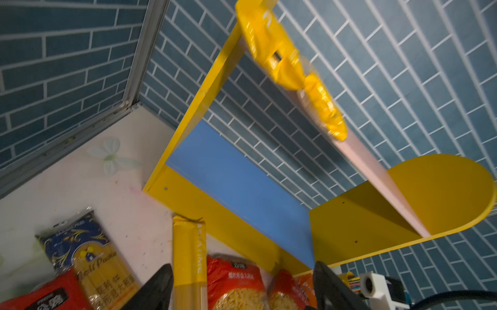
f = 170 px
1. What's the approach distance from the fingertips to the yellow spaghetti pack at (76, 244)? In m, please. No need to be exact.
Projected onto the approach axis, the distance from the fingertips to the yellow spaghetti pack at (76, 244) comes to 0.16 m.
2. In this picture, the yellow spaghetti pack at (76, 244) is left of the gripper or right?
To line up with the yellow spaghetti pack at (76, 244), the gripper must shift left.
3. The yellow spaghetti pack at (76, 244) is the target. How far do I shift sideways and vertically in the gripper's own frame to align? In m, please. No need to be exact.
To center the yellow spaghetti pack at (76, 244) on the tool axis, the gripper moves 0.28 m to the left and 0.16 m down.
